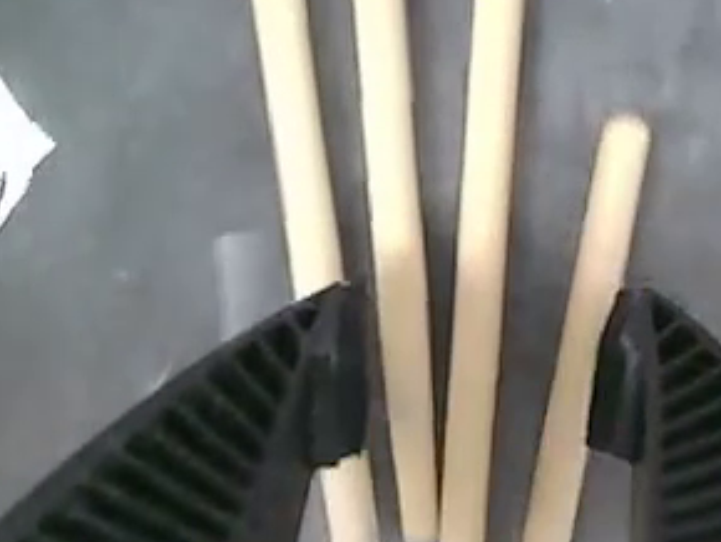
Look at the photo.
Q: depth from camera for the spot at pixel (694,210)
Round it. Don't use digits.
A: Thirteen centimetres
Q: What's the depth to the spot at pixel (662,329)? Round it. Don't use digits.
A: Twelve centimetres
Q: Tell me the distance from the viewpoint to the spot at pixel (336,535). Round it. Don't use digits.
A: Fourteen centimetres
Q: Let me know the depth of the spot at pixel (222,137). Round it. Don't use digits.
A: Fourteen centimetres
